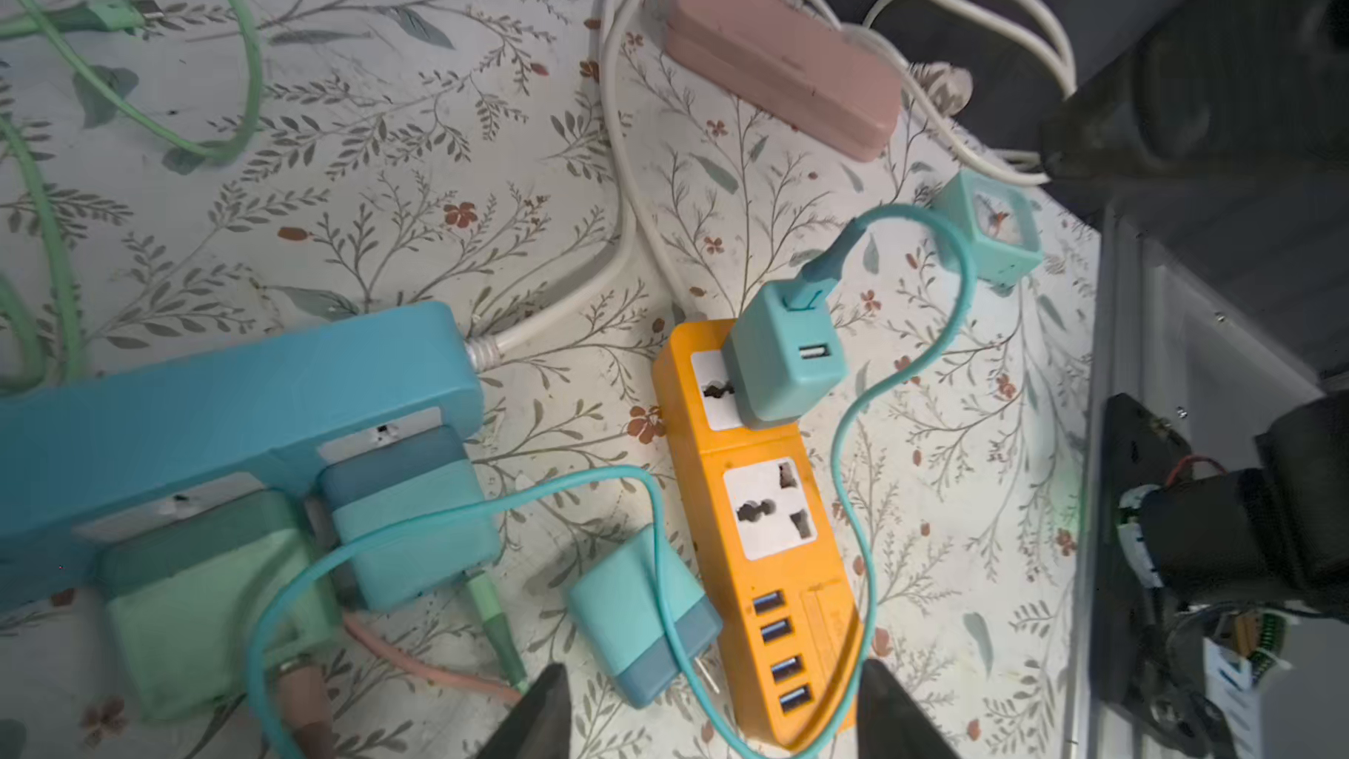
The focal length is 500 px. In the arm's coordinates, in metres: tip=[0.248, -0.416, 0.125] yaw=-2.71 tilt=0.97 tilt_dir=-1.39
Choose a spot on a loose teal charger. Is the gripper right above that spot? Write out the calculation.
Loose teal charger: at (637, 620)
Going straight down, the gripper lands at: (630, 677)
Offset right in the picture ≈ 0.001 m
Offset up in the picture ≈ 0.017 m
Picture right, in the arm's axes = (cos(yaw), sin(yaw)) = (cos(-2.71), sin(-2.71)) = (-0.908, -0.418)
Picture up, in the arm's axes = (-sin(yaw), cos(yaw)) = (0.418, -0.908)
Move = offset right · picture right + offset up · picture up = 0.001 · (-0.908, -0.418) + 0.017 · (0.418, -0.908) = (0.006, -0.016) m
New position = tip + move = (0.248, -0.416) + (0.006, -0.016) = (0.254, -0.432) m
Distance to move = √(0.006² + (-0.016)²) = 0.017 m
Lined up (within 0.02 m)? 0.017 < 0.02, so yes
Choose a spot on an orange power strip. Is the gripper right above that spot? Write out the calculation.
Orange power strip: at (760, 529)
Going straight down, the gripper lands at: (630, 677)
Offset right in the picture ≈ 0.048 m
Offset up in the picture ≈ 0.049 m
Picture right, in the arm's axes = (cos(yaw), sin(yaw)) = (cos(-2.71), sin(-2.71)) = (-0.908, -0.418)
Picture up, in the arm's axes = (-sin(yaw), cos(yaw)) = (0.418, -0.908)
Move = offset right · picture right + offset up · picture up = 0.048 · (-0.908, -0.418) + 0.049 · (0.418, -0.908) = (-0.023, -0.065) m
New position = tip + move = (0.248, -0.416) + (-0.023, -0.065) = (0.225, -0.481) m
Distance to move = √((-0.023)² + (-0.065)²) = 0.069 m
Lined up (within 0.02 m)? 0.069 ≥ 0.02, so no
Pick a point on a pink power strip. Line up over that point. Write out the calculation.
Pink power strip: at (776, 61)
Going straight down, the gripper lands at: (630, 677)
Offset right in the picture ≈ 0.069 m
Offset up in the picture ≈ 0.322 m
Picture right, in the arm's axes = (cos(yaw), sin(yaw)) = (cos(-2.71), sin(-2.71)) = (-0.908, -0.418)
Picture up, in the arm's axes = (-sin(yaw), cos(yaw)) = (0.418, -0.908)
Move = offset right · picture right + offset up · picture up = 0.069 · (-0.908, -0.418) + 0.322 · (0.418, -0.908) = (0.072, -0.321) m
New position = tip + move = (0.248, -0.416) + (0.072, -0.321) = (0.320, -0.737) m
Distance to move = √(0.072² + (-0.321)²) = 0.329 m
Lined up before moving (within 0.02 m)? 0.329 ≥ 0.02, so no
